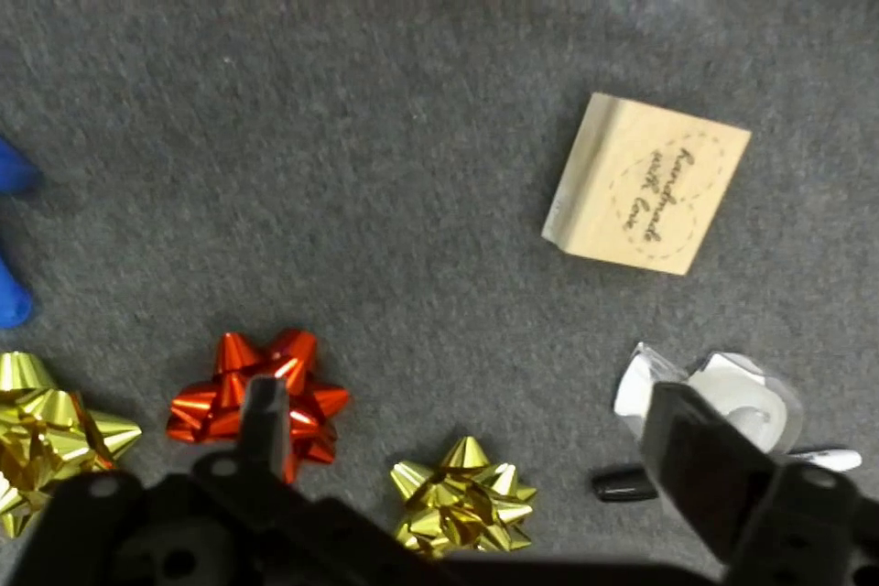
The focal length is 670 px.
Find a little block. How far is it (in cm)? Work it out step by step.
Pixel: (659, 188)
Opposite edges: (616, 264), (672, 111)
Apparent size = √((672 - 616)² + (264 - 111)²) = 163 px
Real size ≈ 5.1 cm
Depth = focal length × real size / apparent size = 670 × 5.1 / 163 = 21.0 cm
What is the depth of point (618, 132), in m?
0.21
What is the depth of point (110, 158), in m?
0.21
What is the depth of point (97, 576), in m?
0.09
